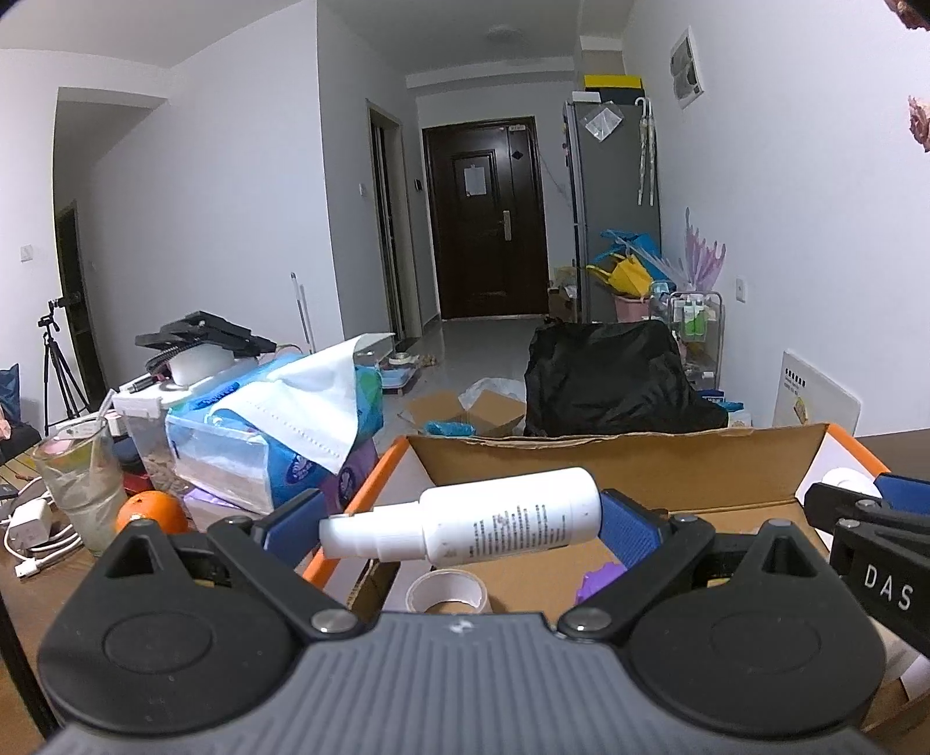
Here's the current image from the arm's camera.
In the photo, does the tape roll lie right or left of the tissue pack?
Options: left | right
right
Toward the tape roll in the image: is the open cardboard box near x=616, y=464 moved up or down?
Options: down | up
down
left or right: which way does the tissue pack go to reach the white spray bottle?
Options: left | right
right
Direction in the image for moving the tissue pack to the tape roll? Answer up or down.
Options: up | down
down
